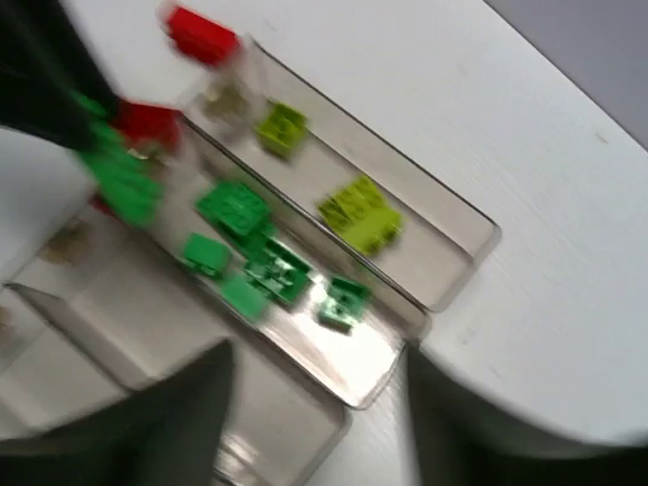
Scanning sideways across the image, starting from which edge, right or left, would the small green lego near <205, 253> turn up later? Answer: right
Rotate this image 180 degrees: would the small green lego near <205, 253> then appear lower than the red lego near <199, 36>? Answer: no
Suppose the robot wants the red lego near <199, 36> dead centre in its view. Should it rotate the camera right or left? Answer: left
